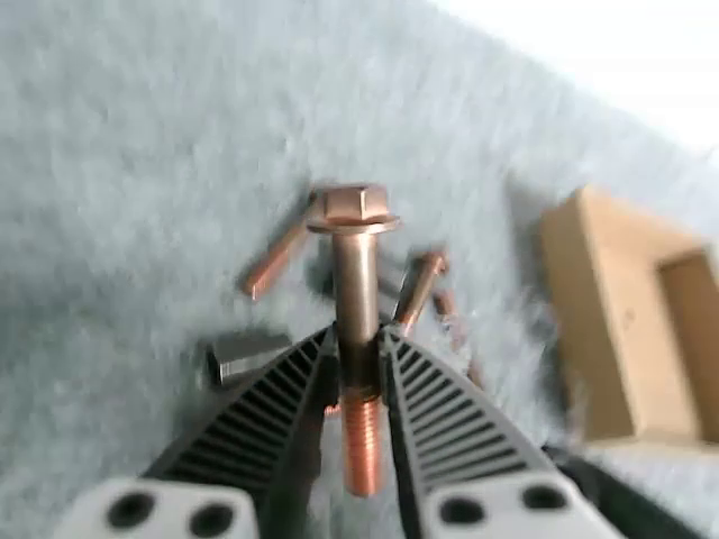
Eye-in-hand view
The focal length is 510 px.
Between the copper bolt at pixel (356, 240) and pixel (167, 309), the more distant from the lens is pixel (167, 309).
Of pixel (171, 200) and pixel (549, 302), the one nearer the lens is pixel (171, 200).
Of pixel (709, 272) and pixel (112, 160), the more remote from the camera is pixel (709, 272).
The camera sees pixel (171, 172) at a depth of 23 cm.
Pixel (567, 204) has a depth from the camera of 34 cm.
